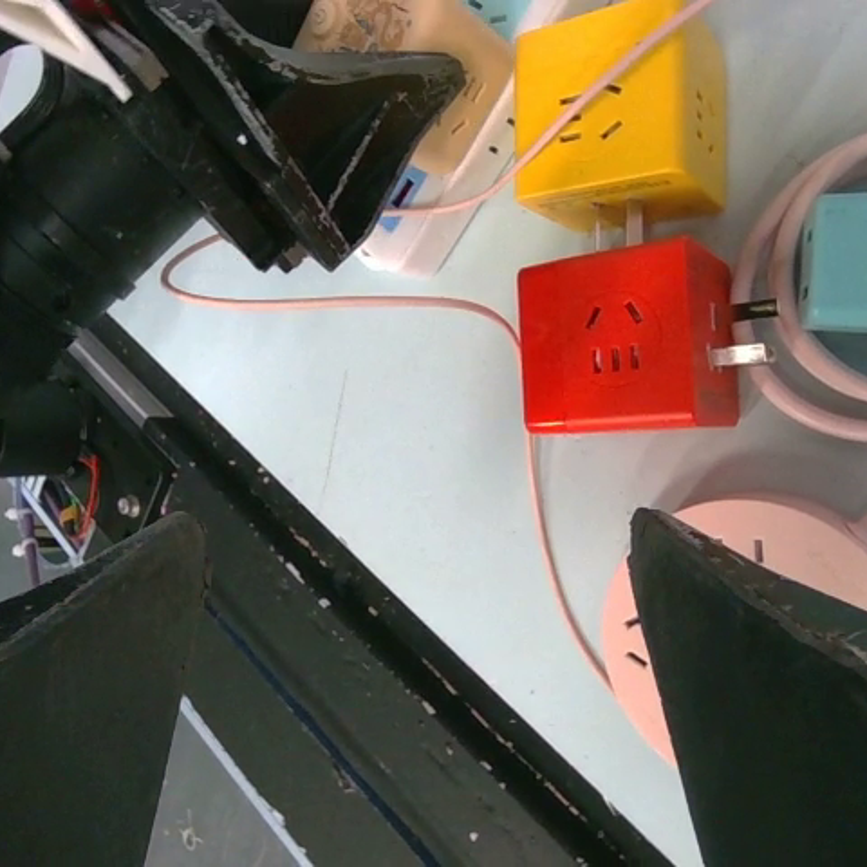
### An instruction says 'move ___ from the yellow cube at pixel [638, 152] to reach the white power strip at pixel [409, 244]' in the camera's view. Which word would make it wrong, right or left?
Right

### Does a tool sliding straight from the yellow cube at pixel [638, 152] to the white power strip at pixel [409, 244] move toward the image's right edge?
No

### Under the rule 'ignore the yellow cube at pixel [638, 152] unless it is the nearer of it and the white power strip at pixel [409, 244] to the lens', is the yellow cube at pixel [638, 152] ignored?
No

